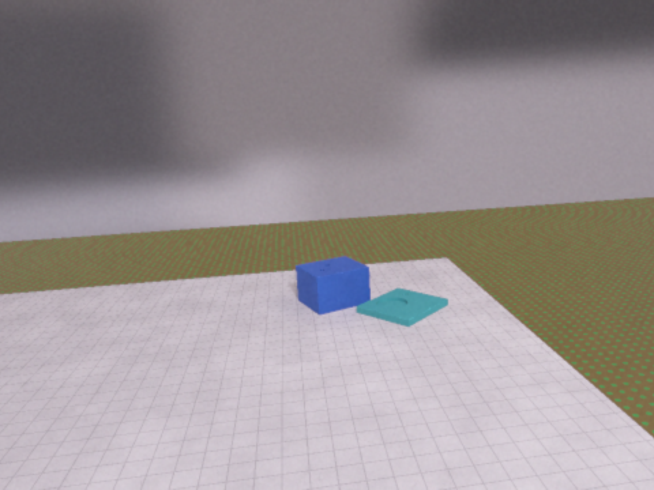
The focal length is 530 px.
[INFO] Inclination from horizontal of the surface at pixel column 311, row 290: 90°
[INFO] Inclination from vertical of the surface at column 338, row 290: 0°
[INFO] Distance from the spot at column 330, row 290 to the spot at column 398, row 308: 83 mm
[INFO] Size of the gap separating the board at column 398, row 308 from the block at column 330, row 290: 7 mm
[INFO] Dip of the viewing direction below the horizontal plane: 14°
